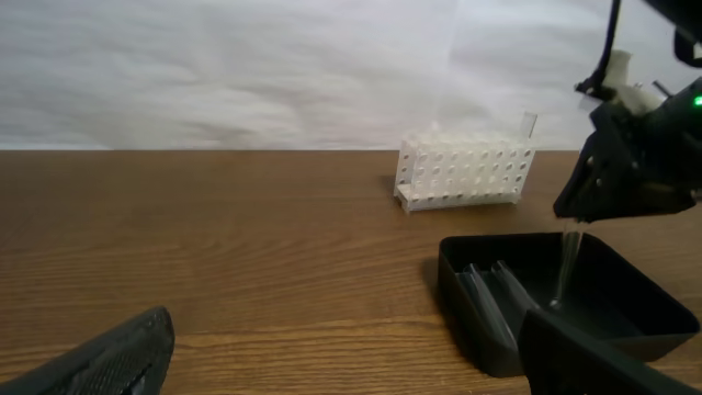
- Quick one: lateral offset from the jaws to the tray @ 472,319?
(a) left: 10.1 centimetres
(b) right: 10.1 centimetres
- b
- Please estimate how far the tray @ 472,319 lies ahead of the gripper tips along its pointing axis.
(a) 6.8 centimetres
(b) 14.8 centimetres
(c) 3.1 centimetres
- b
